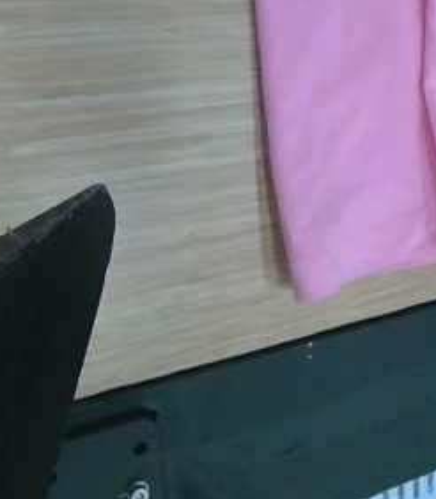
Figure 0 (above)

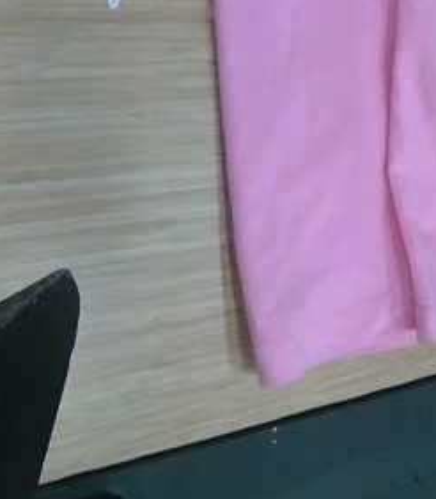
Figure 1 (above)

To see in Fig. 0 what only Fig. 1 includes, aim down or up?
up
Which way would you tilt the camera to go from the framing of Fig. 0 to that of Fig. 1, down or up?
up
